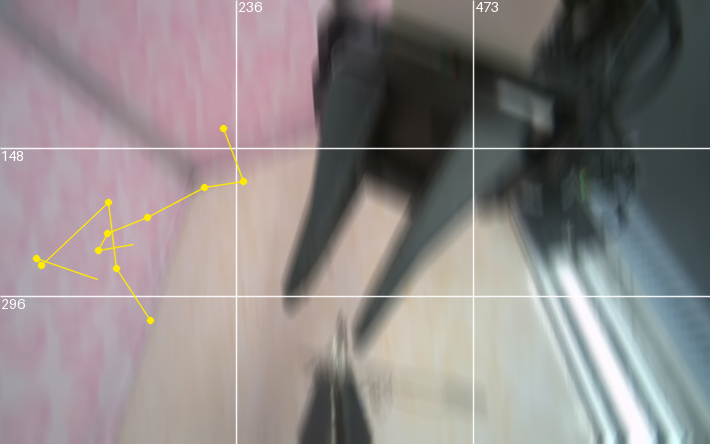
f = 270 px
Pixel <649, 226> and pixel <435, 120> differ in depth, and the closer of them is pixel <435, 120>.
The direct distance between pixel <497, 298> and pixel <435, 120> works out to 0.337 m.
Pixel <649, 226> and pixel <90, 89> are 0.964 m apart.
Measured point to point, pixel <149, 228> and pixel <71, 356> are 0.282 m apart.
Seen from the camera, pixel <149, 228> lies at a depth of 0.623 m.
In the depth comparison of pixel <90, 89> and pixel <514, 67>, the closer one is pixel <514, 67>.
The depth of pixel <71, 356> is 0.434 m.
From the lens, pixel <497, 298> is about 0.375 m away.
